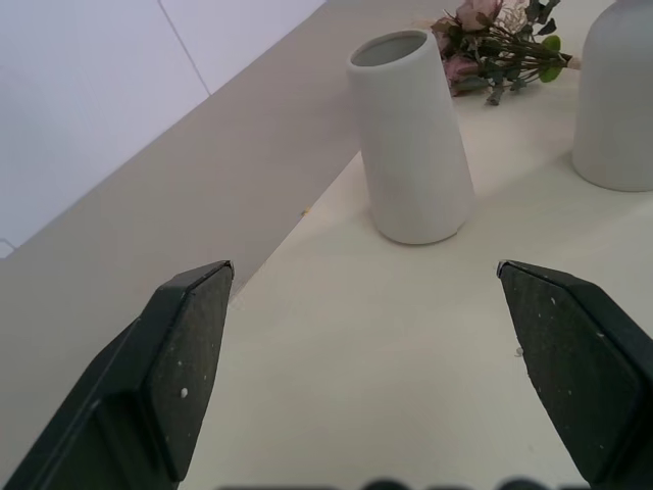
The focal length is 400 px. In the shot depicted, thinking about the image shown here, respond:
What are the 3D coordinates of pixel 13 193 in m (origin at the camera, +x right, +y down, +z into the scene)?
(-0.415, -0.071, 0.522)

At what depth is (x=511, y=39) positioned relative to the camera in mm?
407

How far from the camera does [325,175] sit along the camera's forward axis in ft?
1.375

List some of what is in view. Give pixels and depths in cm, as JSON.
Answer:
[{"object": "rose bouquet", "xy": [498, 52], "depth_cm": 41.6}]

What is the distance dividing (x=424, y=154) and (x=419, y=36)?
0.228ft

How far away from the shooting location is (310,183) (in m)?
0.417

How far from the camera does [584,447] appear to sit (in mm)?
71

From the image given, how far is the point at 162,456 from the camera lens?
0.065 meters

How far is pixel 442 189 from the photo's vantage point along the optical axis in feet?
0.901

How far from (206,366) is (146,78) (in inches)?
26.50

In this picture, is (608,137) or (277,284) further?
(277,284)

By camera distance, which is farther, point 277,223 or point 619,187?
point 277,223

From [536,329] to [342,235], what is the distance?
0.262 metres

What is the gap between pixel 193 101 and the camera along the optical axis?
70.1 cm

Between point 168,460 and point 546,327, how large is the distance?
7.5 cm

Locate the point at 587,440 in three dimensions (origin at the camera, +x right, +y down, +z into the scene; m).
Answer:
(0.046, 0.034, 0.070)

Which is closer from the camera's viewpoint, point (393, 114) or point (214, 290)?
point (214, 290)

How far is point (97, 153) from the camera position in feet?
1.946
